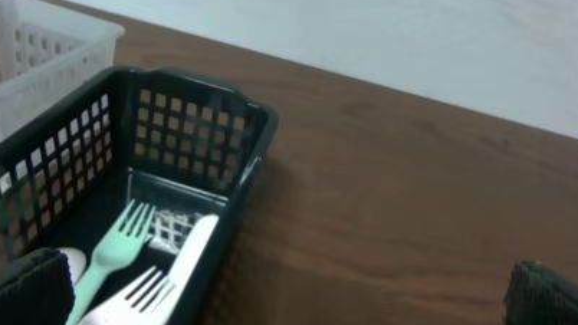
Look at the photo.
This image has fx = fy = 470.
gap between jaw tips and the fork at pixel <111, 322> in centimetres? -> 19.4
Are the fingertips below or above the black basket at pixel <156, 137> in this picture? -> below
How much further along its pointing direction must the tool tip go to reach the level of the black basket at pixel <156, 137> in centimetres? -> 24.8
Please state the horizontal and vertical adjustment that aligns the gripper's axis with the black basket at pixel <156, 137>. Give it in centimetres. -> 10.0 to the left; 8.8 down
